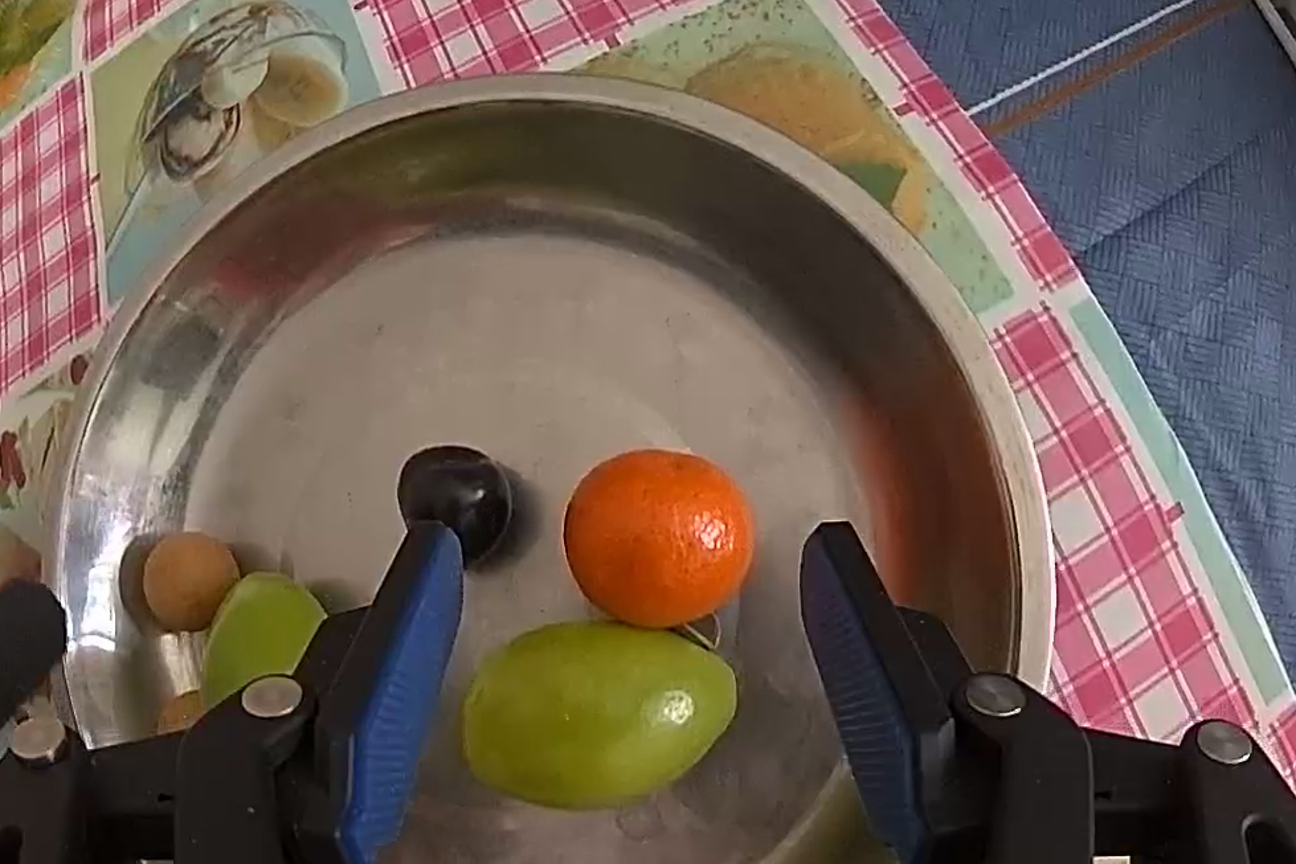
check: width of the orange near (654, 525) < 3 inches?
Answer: Yes
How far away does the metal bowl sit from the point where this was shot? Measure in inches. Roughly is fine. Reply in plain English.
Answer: The depth is 8 inches.
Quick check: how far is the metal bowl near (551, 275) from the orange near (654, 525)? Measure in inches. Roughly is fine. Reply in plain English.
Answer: Close to 3 inches.
